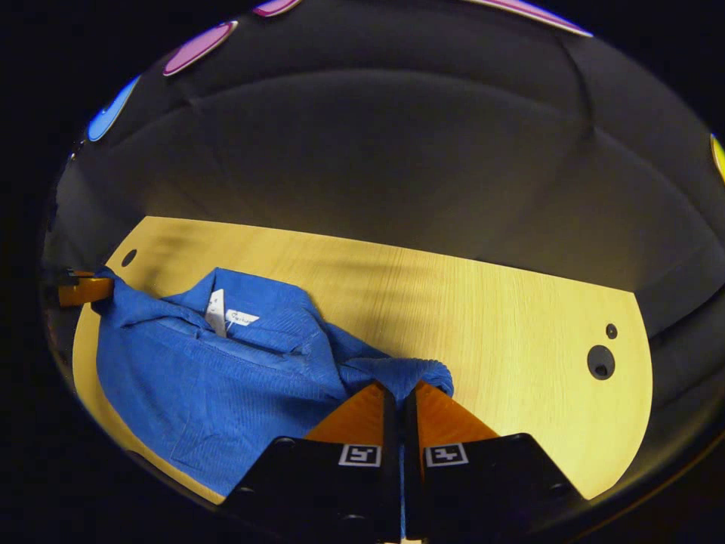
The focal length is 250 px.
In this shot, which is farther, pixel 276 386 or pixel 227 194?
pixel 227 194

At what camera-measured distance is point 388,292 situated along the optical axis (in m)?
0.261

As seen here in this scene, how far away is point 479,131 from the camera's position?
0.434ft

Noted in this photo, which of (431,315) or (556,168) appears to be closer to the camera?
(556,168)

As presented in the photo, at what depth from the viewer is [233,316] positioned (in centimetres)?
24.4

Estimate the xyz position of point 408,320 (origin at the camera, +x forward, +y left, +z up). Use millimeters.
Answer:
(238, -46, -56)

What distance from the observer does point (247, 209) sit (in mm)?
311

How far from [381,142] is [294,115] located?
3.17 inches

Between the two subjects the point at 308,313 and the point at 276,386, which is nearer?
the point at 276,386

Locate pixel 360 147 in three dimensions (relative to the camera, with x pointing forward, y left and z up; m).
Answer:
(0.179, 0.004, 0.118)

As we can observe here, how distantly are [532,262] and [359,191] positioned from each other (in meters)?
0.229

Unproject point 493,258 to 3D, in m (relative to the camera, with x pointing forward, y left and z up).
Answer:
(0.267, -0.162, 0.020)

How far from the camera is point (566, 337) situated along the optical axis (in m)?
0.197

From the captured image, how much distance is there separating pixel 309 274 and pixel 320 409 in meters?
0.174

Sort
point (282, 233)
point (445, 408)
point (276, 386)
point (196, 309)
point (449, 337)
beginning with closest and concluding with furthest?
point (445, 408)
point (276, 386)
point (449, 337)
point (196, 309)
point (282, 233)

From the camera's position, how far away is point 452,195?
0.654ft

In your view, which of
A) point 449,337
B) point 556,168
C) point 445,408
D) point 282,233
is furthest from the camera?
point 282,233

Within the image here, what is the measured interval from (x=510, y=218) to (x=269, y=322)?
271 millimetres

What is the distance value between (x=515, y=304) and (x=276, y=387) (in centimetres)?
27.1

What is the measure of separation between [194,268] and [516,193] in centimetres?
43.1

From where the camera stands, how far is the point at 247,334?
22.8 centimetres

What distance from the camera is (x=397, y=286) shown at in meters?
0.266

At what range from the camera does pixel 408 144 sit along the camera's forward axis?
16.4cm
